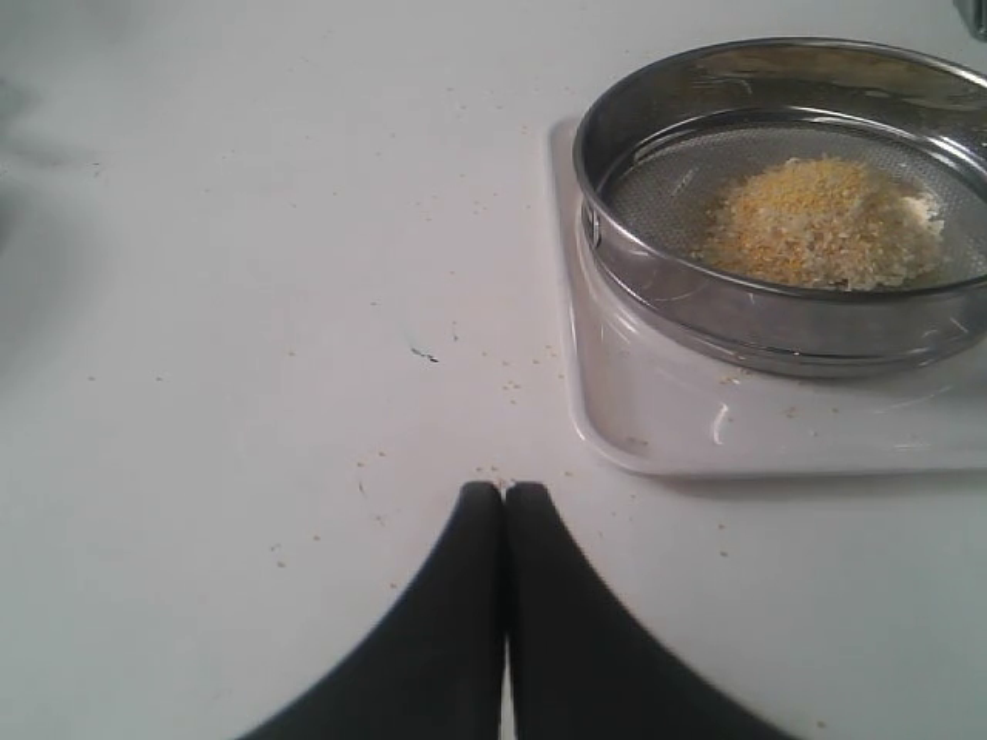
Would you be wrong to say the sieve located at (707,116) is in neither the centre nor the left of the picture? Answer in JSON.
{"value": "no"}
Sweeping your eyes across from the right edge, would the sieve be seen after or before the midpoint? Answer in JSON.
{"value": "before"}
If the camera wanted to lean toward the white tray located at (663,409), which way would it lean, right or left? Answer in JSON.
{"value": "right"}
